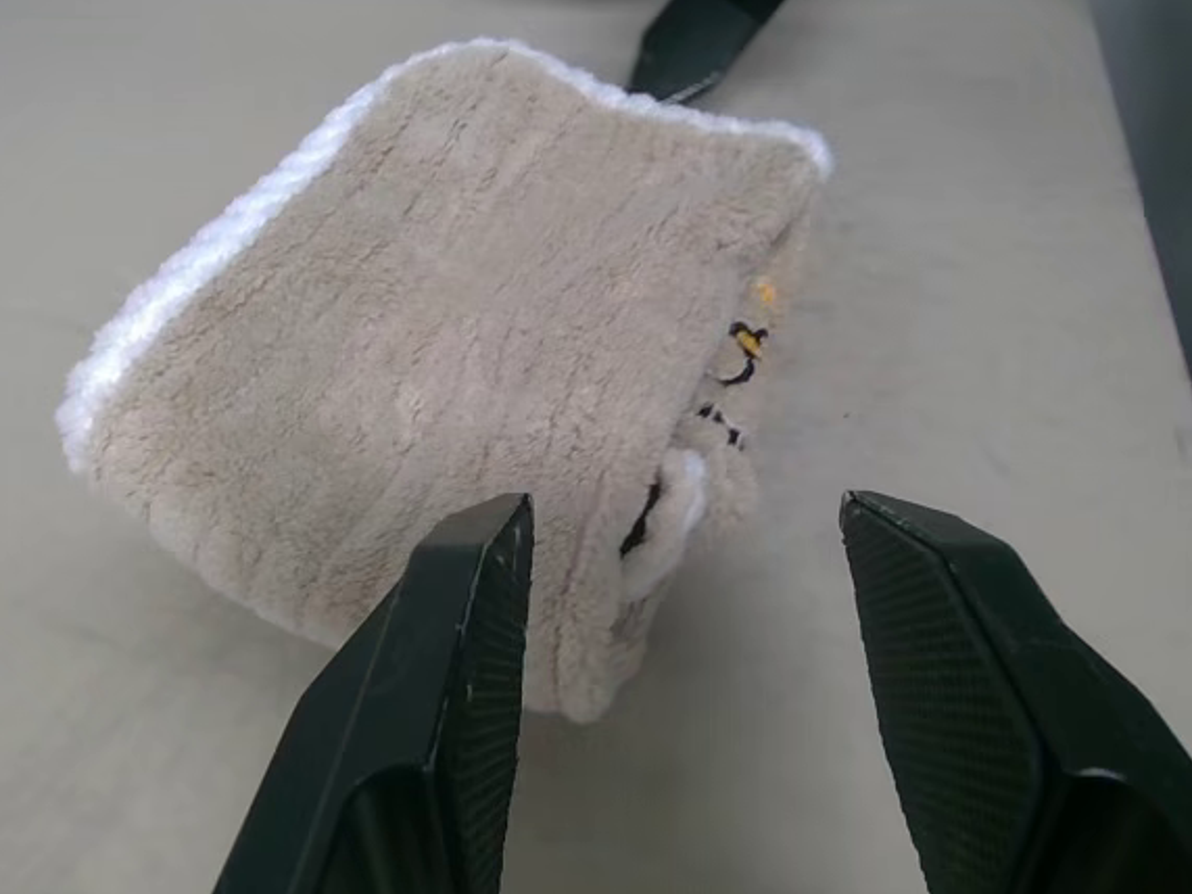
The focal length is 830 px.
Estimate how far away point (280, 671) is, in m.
0.148
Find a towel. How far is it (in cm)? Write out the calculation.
Pixel: (466, 345)
Endpoints: (167, 260), (746, 445)
Apparent span = sqrt((746 - 167)^2 + (445 - 260)^2) = 608 px
Actual span: about 11.2 cm
Distance = focal length * actual span / apparent span = 830 * 11.2 / 608 = 15.3 cm
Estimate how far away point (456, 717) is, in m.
0.065
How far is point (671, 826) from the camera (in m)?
0.118
